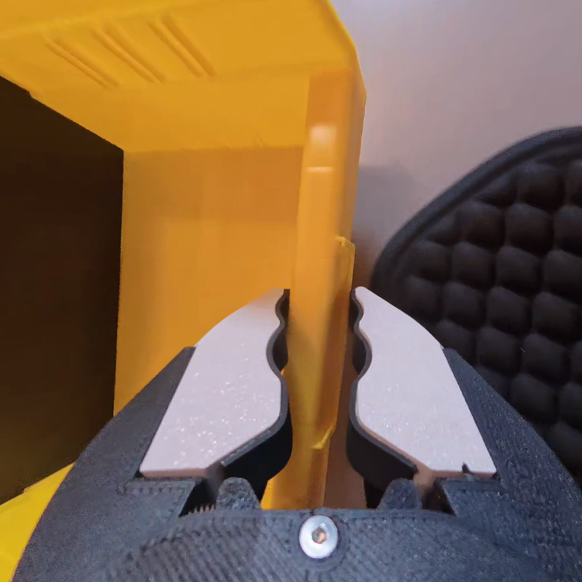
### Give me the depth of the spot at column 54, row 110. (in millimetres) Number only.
174

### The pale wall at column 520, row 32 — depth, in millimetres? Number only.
136

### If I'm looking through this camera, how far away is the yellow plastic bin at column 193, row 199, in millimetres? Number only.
189

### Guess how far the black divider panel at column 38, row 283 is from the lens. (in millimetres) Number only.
168

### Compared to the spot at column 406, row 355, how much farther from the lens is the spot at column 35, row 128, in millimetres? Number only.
77

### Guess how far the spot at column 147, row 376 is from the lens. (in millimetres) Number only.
202

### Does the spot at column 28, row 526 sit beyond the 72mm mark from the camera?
Yes

